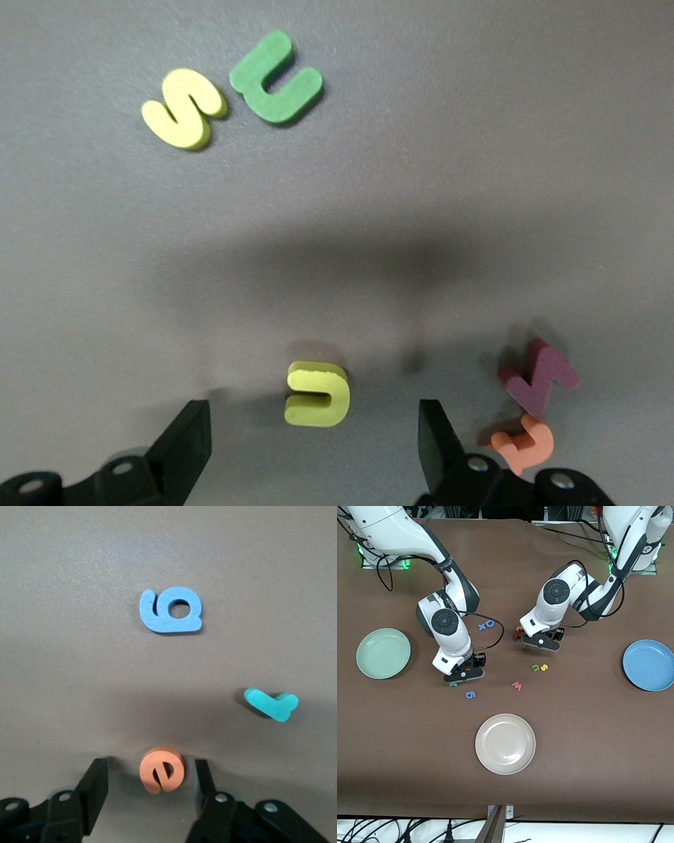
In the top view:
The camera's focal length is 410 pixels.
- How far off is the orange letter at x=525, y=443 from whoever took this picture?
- approx. 161 mm
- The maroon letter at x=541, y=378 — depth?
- approx. 153 mm
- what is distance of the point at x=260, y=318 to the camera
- approx. 153 mm
